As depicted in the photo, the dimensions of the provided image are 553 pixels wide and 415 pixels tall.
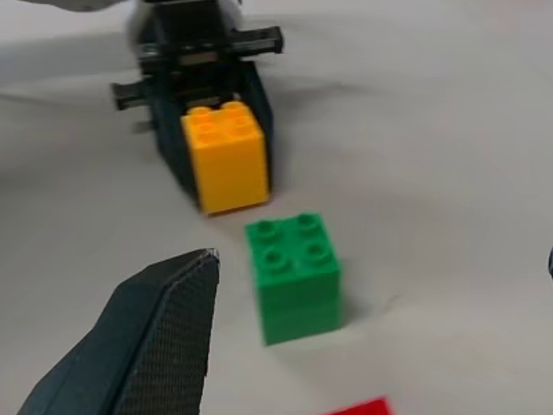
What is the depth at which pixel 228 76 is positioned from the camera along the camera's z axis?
29.7 centimetres

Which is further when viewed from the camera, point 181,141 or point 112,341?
point 181,141

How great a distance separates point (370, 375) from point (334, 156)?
132 mm

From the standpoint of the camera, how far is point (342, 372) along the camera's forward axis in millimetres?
201

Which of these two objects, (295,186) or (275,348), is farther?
(295,186)

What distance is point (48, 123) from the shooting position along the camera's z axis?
32.7 cm

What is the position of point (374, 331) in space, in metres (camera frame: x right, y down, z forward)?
(0.039, 0.049, 0.214)

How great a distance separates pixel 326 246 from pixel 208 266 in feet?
0.329

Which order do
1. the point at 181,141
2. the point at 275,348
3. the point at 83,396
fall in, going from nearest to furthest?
the point at 83,396
the point at 275,348
the point at 181,141

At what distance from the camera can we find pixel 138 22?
0.295 meters

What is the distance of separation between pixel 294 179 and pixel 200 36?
3.50 inches

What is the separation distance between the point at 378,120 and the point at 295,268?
15.6 cm

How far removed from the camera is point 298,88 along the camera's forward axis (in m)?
0.347

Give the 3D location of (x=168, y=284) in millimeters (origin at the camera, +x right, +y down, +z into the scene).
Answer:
(-15, 11, 80)

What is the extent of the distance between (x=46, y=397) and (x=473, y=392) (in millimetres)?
163

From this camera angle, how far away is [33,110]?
338 millimetres

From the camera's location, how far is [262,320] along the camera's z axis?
0.661 feet

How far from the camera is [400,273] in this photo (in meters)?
0.233

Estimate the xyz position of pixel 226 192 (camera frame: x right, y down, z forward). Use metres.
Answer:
(-0.022, -0.007, 0.256)

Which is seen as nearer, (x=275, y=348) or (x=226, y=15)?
(x=275, y=348)

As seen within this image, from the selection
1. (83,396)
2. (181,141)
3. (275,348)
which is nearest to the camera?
(83,396)

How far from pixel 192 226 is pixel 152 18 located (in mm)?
112

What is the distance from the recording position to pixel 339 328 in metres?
0.215
